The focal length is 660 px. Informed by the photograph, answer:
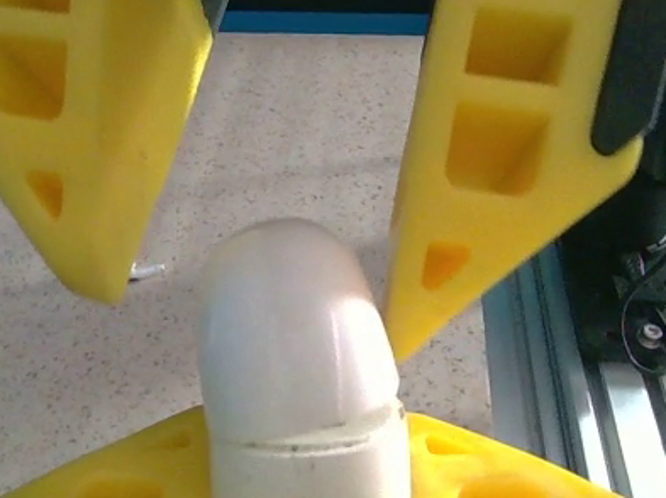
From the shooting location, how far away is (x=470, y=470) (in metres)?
0.073

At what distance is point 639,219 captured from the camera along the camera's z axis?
0.385 metres

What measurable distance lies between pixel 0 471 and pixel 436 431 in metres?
0.318

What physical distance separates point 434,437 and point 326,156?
1.392ft

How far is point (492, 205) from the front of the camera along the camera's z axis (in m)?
0.075

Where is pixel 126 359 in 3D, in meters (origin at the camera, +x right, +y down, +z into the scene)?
(-0.117, 0.063, 0.373)

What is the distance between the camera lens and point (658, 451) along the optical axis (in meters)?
0.334

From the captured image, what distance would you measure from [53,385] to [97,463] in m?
0.322

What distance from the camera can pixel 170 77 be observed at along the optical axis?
106mm

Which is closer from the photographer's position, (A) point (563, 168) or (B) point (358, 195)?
(A) point (563, 168)

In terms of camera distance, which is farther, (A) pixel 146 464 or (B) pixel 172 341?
(B) pixel 172 341

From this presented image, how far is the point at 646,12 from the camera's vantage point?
0.071 metres

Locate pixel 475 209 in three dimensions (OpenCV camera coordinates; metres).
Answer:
(0.016, -0.005, 0.075)

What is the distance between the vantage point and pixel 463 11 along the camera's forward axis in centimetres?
7.2

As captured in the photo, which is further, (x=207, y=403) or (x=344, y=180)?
(x=344, y=180)

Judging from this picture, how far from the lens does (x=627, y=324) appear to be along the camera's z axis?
37.5 cm

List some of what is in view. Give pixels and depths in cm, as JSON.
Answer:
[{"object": "pale charging case", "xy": [302, 397], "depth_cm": 5.9}]

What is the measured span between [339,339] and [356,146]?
0.448 metres
